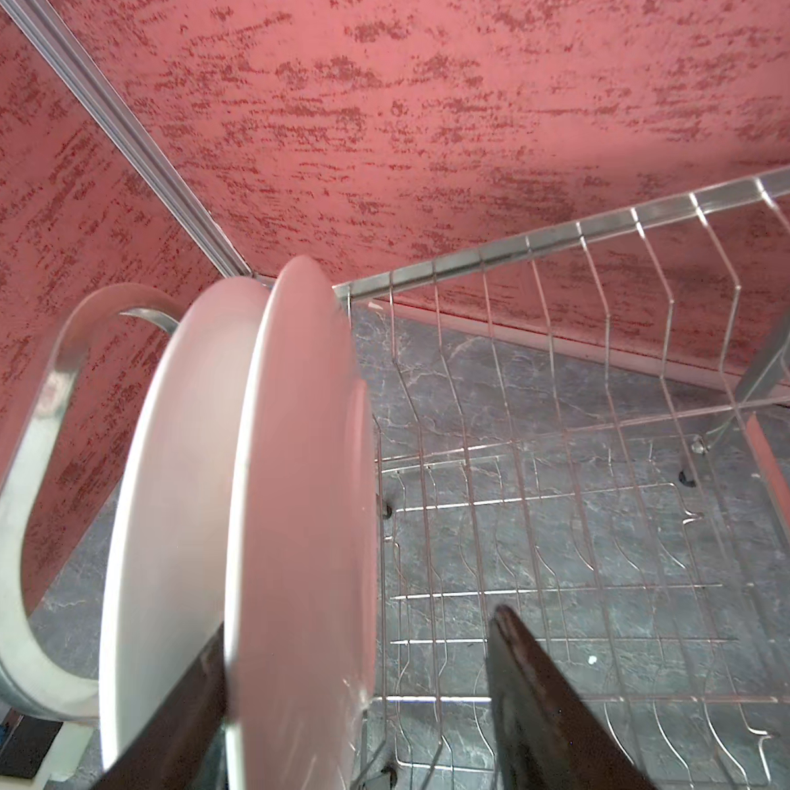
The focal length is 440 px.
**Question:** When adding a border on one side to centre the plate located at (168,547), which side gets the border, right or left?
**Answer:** left

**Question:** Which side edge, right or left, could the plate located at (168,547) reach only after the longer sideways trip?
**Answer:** right

